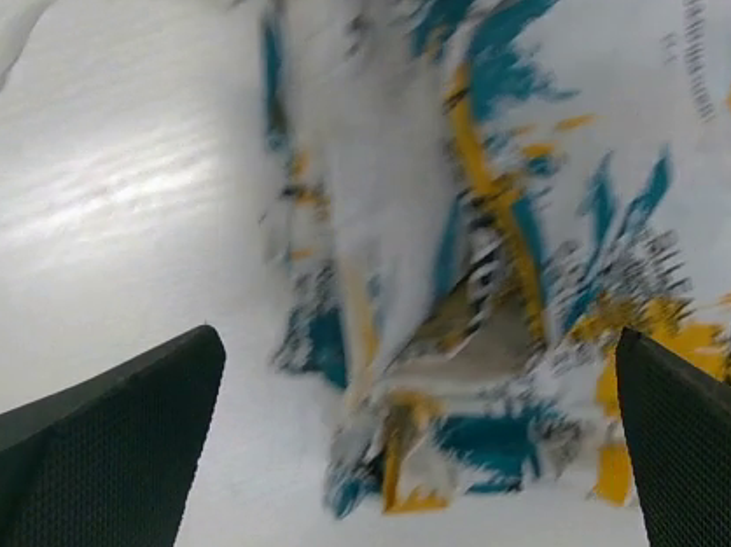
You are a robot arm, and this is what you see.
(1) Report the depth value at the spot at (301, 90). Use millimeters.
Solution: 249
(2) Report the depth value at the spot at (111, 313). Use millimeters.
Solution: 290
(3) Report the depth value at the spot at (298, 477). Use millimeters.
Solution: 318
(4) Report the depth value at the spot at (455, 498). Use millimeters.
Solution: 325
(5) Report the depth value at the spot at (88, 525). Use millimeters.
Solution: 99
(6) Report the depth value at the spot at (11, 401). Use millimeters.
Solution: 297
